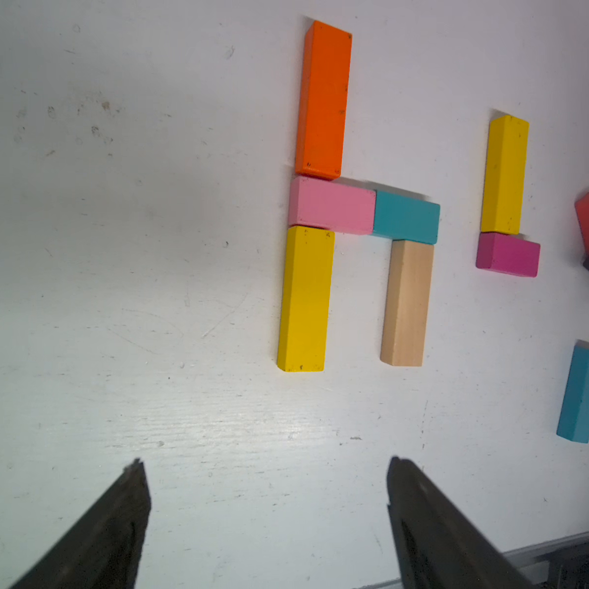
> Find the distance between the teal block at x=405, y=217 and the camera. (Unit: inches) A rough figure will do.
9
> Find the distance between the pink block at x=326, y=205 and the camera. (Unit: inches) A rough figure will do.
8
> Find the distance between the yellow block at x=310, y=244 and the camera. (Unit: inches) A rough figure will do.
8
> Find the distance between the orange block at x=326, y=62 and the camera. (Unit: inches) A rough figure will do.
8
> Right or left: which way to slide the gripper toward the pink block at x=326, y=205?
right
> How far left or right of the fingertips is the yellow block at x=310, y=244, in inches? A rough figure will do.
right by 1
> For alignment with the orange block at x=326, y=62, would you move the gripper left or right?
right
